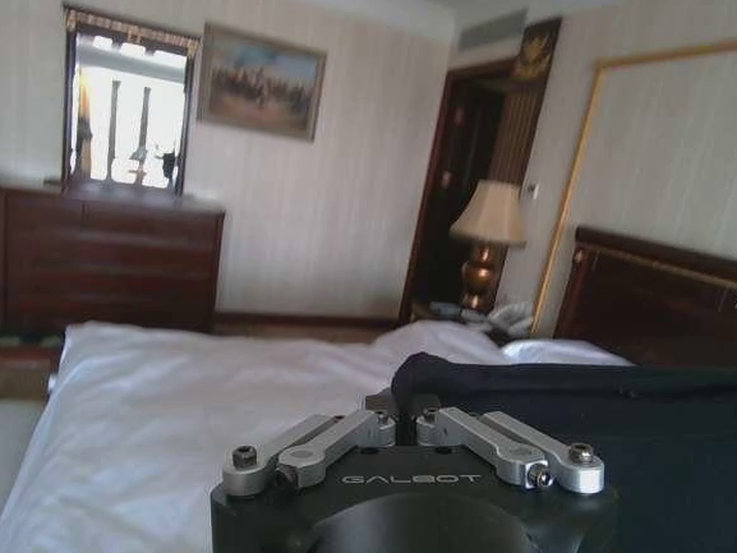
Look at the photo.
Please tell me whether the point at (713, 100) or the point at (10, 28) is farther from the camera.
the point at (10, 28)
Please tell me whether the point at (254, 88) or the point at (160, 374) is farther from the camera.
the point at (254, 88)
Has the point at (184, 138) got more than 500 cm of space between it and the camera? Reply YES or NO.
NO
